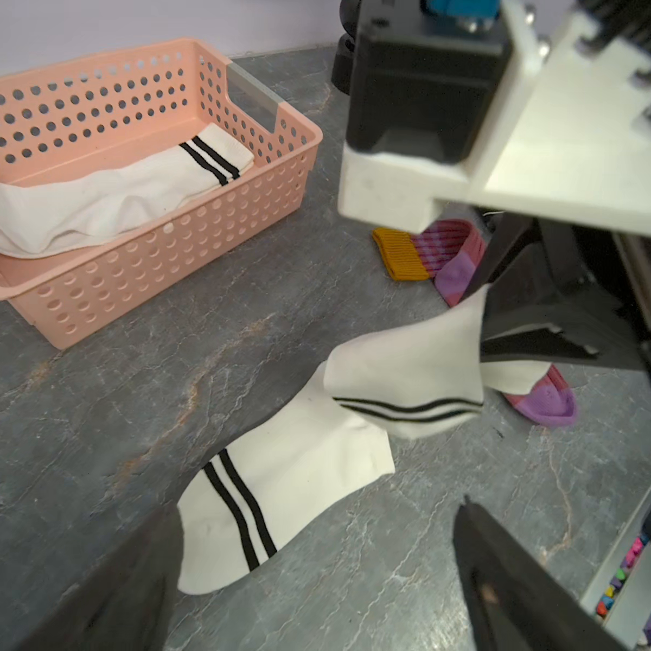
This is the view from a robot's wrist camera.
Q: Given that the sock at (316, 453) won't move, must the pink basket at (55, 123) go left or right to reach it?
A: Right
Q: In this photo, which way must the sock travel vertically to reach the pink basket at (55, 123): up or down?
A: Up
